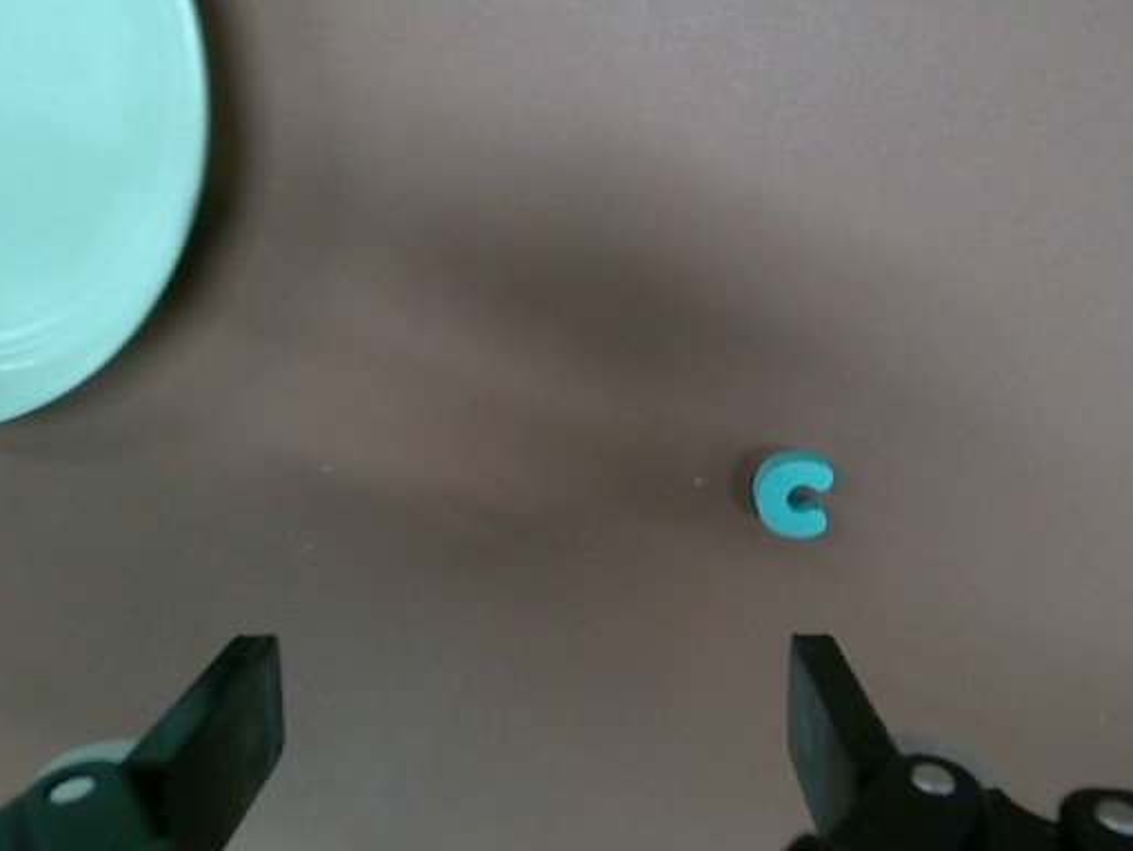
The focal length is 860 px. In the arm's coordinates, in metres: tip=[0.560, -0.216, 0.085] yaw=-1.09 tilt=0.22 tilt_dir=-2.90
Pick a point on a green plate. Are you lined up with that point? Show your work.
Green plate: pixel (7, 121)
Spot straight below the gripper: (572, 441)
Error right in the picture ~ -0.153 m
Error up in the picture ~ 0.097 m
Picture right, in the arm's axes = (cos(yaw), sin(yaw)) = (cos(-1.09), sin(-1.09)) = (0.462, -0.887)
Picture up, in the arm's axes = (-sin(yaw), cos(yaw)) = (0.887, 0.462)
Move = error right * picture right + error up * picture up = -0.153 * (0.462, -0.887) + 0.097 * (0.887, 0.462) = (0.015, 0.181) m
Goal = tip + move = (0.560, -0.216) + (0.015, 0.181) = (0.575, -0.035) m
Length of the move = sqrt(0.015**2 + 0.181**2) = 0.182 m
Lined up (within 0.02 m)? 0.182 >= 0.02, so no
